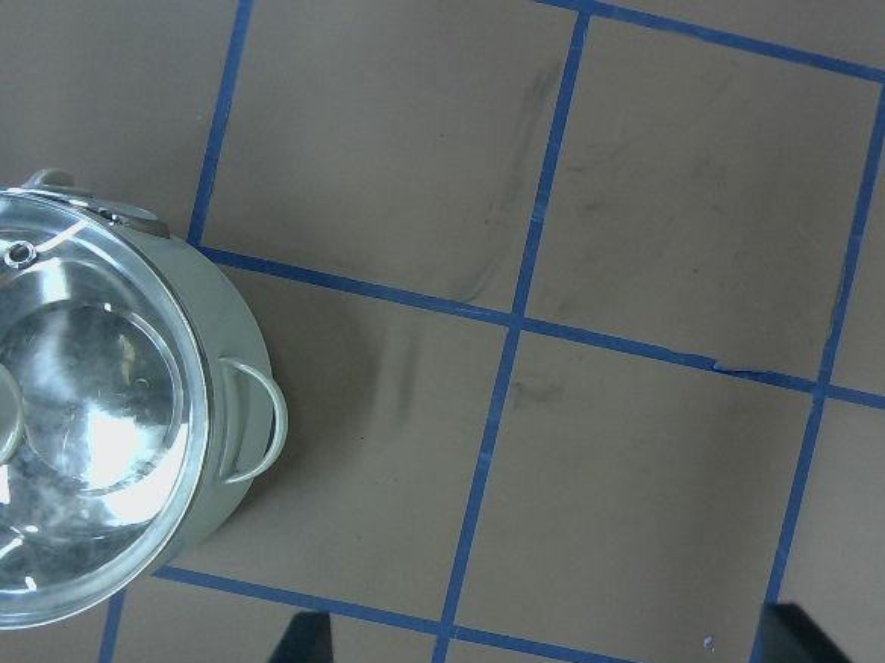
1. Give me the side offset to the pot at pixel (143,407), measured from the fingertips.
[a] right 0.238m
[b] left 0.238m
b
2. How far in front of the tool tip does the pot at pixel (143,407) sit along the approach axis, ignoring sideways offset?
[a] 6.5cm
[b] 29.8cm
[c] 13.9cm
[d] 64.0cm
b
